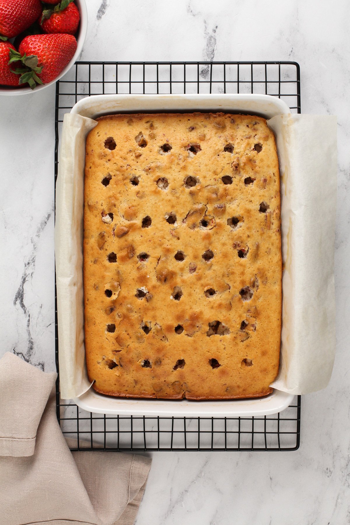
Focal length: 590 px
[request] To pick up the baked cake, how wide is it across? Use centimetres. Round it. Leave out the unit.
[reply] 19
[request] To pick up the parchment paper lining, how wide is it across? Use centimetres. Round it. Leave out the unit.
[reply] 27
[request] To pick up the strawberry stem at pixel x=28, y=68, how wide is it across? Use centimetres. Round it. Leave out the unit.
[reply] 3
